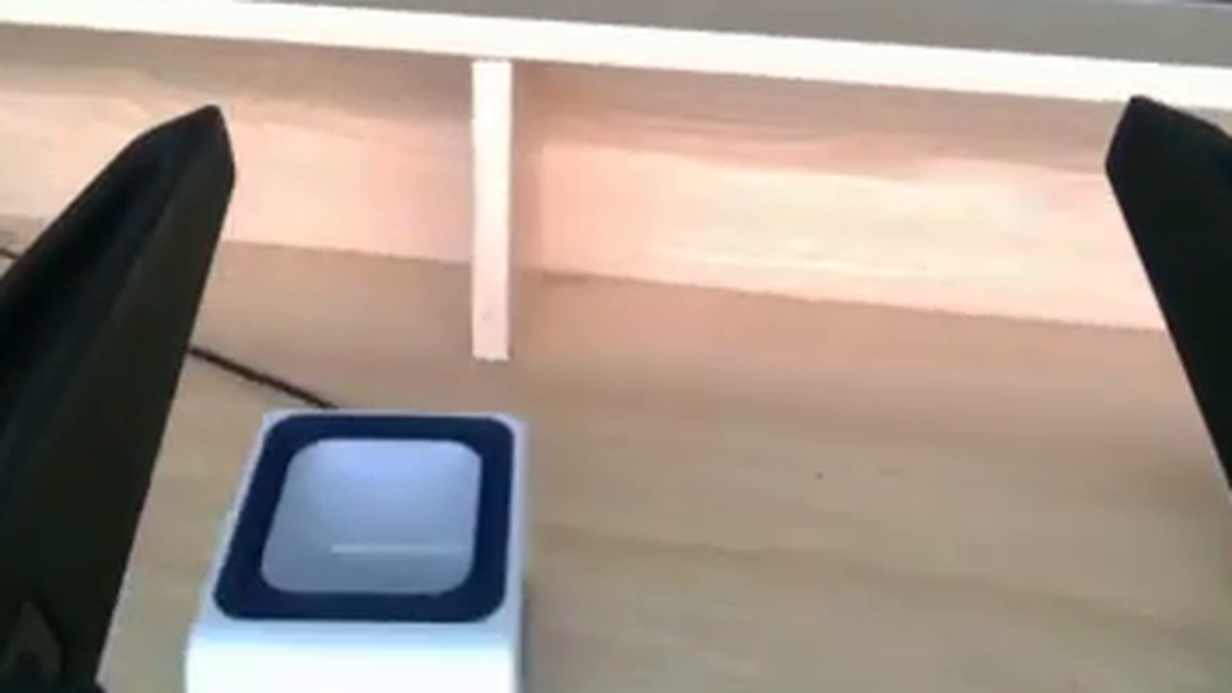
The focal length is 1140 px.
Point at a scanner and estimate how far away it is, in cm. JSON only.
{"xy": [365, 607], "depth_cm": 27.8}
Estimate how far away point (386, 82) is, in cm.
65.0
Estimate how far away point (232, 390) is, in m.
0.553
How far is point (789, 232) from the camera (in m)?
0.643
